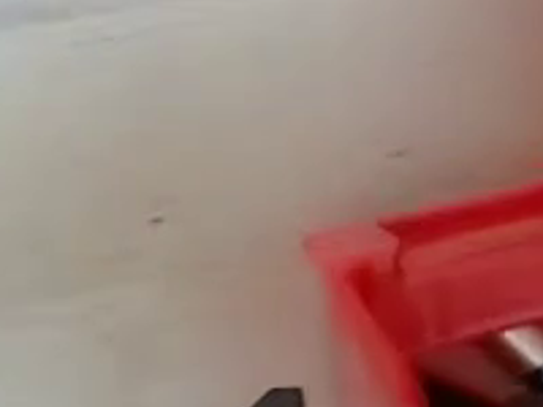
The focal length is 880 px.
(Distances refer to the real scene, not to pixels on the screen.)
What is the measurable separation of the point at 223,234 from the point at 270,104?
0.084ft

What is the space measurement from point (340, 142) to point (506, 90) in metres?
0.035

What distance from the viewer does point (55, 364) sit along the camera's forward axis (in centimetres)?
16.3

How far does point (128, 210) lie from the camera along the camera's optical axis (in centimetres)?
16.2

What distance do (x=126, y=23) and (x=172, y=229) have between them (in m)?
0.037

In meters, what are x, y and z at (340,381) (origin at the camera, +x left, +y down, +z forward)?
(-0.014, 0.036, 0.174)

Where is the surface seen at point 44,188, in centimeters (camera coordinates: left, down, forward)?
(4.0, -0.2, 15.8)

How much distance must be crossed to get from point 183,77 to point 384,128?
3.9 centimetres

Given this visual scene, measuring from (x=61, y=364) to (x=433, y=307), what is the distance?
77 millimetres

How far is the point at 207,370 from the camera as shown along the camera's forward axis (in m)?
0.168

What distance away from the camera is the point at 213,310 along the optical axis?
0.548ft

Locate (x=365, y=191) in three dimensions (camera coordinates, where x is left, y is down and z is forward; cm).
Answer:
(-1.8, -0.2, 17.0)

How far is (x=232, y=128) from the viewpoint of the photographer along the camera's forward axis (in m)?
0.163

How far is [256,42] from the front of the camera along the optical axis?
162mm

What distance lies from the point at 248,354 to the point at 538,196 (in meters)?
0.063

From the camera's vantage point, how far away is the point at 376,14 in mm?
166

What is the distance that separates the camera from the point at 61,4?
155 mm

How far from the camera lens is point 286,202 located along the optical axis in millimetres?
167
